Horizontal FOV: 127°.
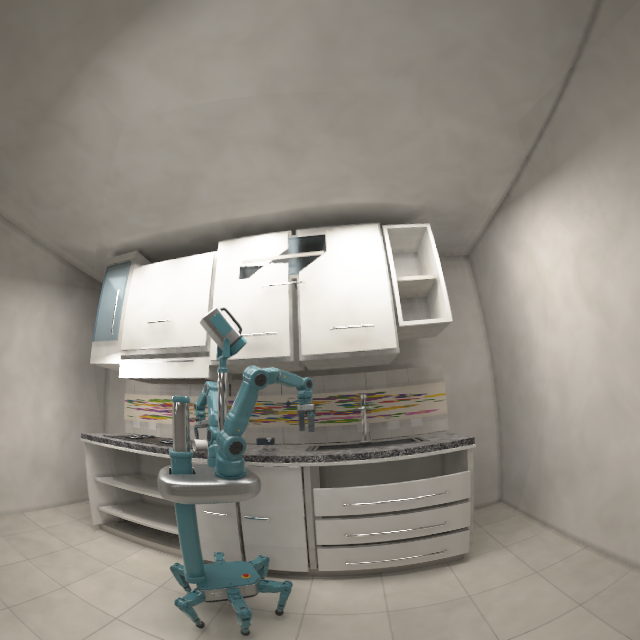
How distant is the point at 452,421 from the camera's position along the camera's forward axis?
245.3cm

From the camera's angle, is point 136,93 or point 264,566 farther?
point 264,566

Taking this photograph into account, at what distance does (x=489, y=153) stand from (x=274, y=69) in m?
1.496

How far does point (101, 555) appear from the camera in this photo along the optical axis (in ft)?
3.824

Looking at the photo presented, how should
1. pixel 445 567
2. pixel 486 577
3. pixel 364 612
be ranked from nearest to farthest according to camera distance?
pixel 364 612 → pixel 486 577 → pixel 445 567

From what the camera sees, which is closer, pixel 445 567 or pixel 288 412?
pixel 445 567

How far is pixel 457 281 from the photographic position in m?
2.868

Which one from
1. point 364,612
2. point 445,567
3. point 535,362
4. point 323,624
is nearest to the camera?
point 323,624

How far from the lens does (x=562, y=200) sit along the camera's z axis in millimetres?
1277

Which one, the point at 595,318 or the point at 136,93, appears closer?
the point at 136,93

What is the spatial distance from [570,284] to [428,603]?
2059mm

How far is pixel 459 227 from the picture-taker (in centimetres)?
244.3

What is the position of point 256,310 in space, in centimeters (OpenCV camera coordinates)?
(-44.7, -6.7, 200.5)

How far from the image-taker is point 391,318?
1891 millimetres

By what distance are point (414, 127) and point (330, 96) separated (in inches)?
21.70

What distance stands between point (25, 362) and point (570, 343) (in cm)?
448.1

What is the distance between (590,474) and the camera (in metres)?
1.039

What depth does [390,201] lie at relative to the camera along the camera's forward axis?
2.122m

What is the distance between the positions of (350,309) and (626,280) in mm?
1731

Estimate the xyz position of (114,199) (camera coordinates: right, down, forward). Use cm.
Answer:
(-160.8, -94.3, 173.3)

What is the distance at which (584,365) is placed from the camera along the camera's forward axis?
1.242m

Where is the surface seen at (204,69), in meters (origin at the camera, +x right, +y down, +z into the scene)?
(-0.574, -1.245, 0.977)

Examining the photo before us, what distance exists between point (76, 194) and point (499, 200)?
3487 mm
